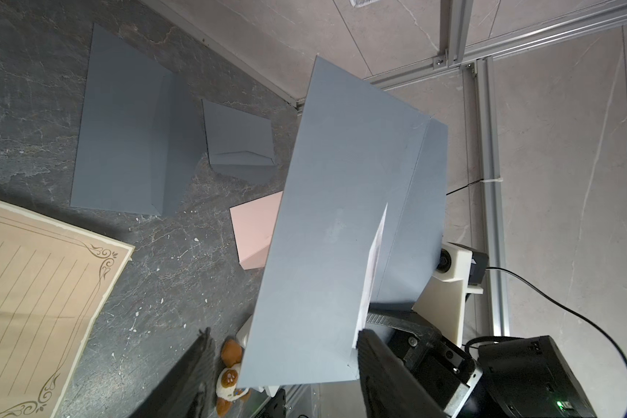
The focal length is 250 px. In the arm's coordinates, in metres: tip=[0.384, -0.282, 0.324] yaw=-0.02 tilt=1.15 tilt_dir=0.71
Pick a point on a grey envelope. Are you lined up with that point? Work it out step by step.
Grey envelope: at (335, 227)
Spot straight below the gripper: (28, 293)
Offset right in the picture ≈ 0.083 m
Offset up in the picture ≈ 0.054 m
Picture right, in the arm's axes = (cos(yaw), sin(yaw)) = (cos(-0.02), sin(-0.02)) = (1.000, -0.020)
Picture up, in the arm's axes = (-sin(yaw), cos(yaw)) = (0.020, 1.000)
Move = offset right × picture right + offset up × picture up = 0.083 × (1.000, -0.020) + 0.054 × (0.020, 1.000) = (0.084, 0.052) m
New position = tip + move = (0.384, -0.282) + (0.084, 0.052) = (0.468, -0.230) m
Distance to move = √(0.084² + 0.052²) = 0.099 m
Lined up (within 0.02 m)? 0.099 ≥ 0.02, so no
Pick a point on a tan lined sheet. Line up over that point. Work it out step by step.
Tan lined sheet: at (20, 296)
Spot straight below the gripper: (28, 293)
Offset right in the picture ≈ -0.005 m
Offset up in the picture ≈ -0.002 m
Picture right, in the arm's axes = (cos(yaw), sin(yaw)) = (cos(-0.02), sin(-0.02)) = (1.000, -0.020)
Picture up, in the arm's axes = (-sin(yaw), cos(yaw)) = (0.020, 1.000)
Move = offset right × picture right + offset up × picture up = -0.005 × (1.000, -0.020) + (-0.002) × (0.020, 1.000) = (-0.005, -0.002) m
New position = tip + move = (0.384, -0.282) + (-0.005, -0.002) = (0.379, -0.284) m
Distance to move = √((-0.005)² + (-0.002)²) = 0.005 m
Lined up before moving (within 0.02 m)? 0.005 < 0.02, so yes
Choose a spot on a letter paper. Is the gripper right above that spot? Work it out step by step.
Letter paper: at (374, 261)
Spot straight below the gripper: (28, 293)
Offset right in the picture ≈ 0.123 m
Offset up in the picture ≈ 0.029 m
Picture right, in the arm's axes = (cos(yaw), sin(yaw)) = (cos(-0.02), sin(-0.02)) = (1.000, -0.020)
Picture up, in the arm's axes = (-sin(yaw), cos(yaw)) = (0.020, 1.000)
Move = offset right × picture right + offset up × picture up = 0.123 × (1.000, -0.020) + 0.029 × (0.020, 1.000) = (0.124, 0.027) m
New position = tip + move = (0.384, -0.282) + (0.124, 0.027) = (0.508, -0.255) m
Distance to move = √(0.124² + 0.027²) = 0.127 m
Lined up (within 0.02 m)? 0.127 ≥ 0.02, so no
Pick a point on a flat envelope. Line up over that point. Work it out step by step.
Flat envelope: at (127, 139)
Spot straight below the gripper: (28, 293)
Offset right in the picture ≈ 0.069 m
Offset up in the picture ≈ 0.184 m
Picture right, in the arm's axes = (cos(yaw), sin(yaw)) = (cos(-0.02), sin(-0.02)) = (1.000, -0.020)
Picture up, in the arm's axes = (-sin(yaw), cos(yaw)) = (0.020, 1.000)
Move = offset right × picture right + offset up × picture up = 0.069 × (1.000, -0.020) + 0.184 × (0.020, 1.000) = (0.073, 0.183) m
New position = tip + move = (0.384, -0.282) + (0.073, 0.183) = (0.457, -0.099) m
Distance to move = √(0.073² + 0.183²) = 0.197 m
Lined up before moving (within 0.02 m)? 0.197 ≥ 0.02, so no
